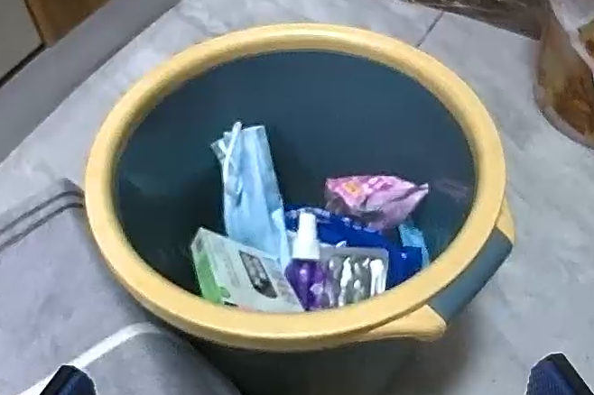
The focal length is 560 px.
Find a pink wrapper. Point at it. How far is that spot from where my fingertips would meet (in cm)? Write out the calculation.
Where the fingertips would meet: pixel (318, 369), depth ≈ 12.9 cm
Pink wrapper: pixel (377, 197), depth ≈ 41.6 cm
Ahead = object depth - fingertip depth = 41.6 - 12.9 = 28.7 cm
Right of the fingertips ≈ 4.7 cm
Down from the fingertips ≈ -5.0 cm
Straight-line distance = √(ahead² + right² + down²) = √(28.7² + 4.7² + (-5.0)²) = 29.5 cm
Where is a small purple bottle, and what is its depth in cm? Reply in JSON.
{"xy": [307, 256], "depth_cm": 43.8}
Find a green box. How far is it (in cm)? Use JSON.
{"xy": [237, 274], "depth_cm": 38.4}
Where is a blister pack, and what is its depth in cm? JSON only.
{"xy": [355, 274], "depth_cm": 42.3}
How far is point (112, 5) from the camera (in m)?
0.796
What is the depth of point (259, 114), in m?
0.444
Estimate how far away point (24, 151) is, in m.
0.738
